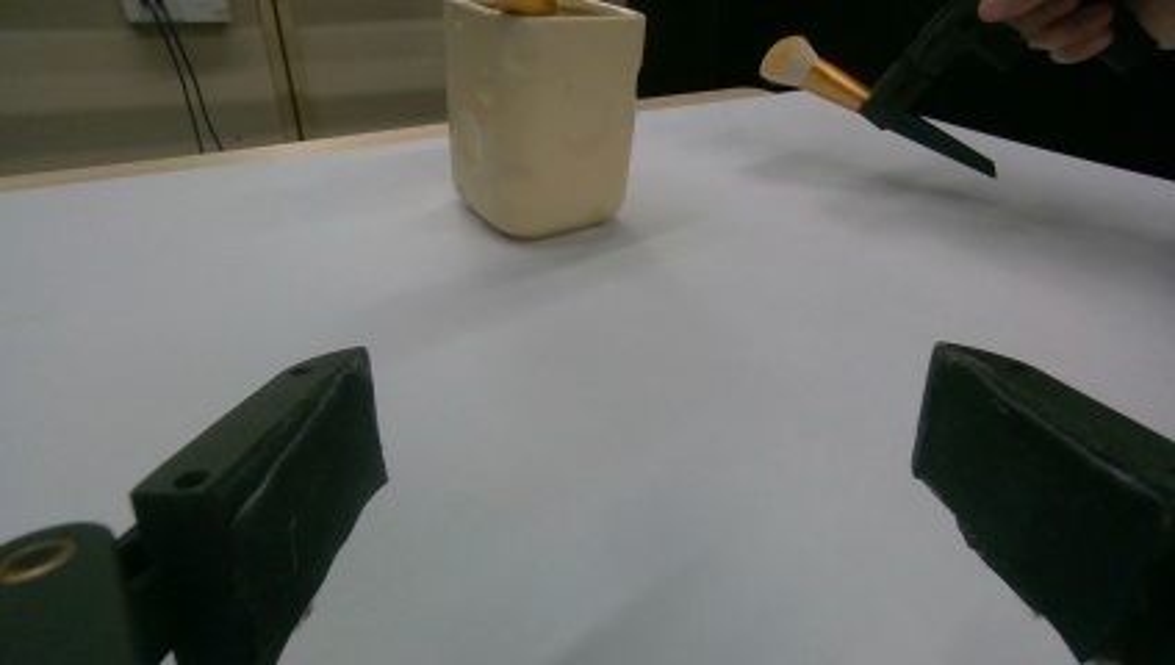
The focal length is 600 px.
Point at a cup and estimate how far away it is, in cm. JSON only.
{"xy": [544, 112], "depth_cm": 27.9}
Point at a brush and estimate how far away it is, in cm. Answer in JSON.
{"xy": [835, 87], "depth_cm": 40.5}
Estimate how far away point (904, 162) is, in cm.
48.8
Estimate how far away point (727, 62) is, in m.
1.470
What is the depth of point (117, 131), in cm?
116.1
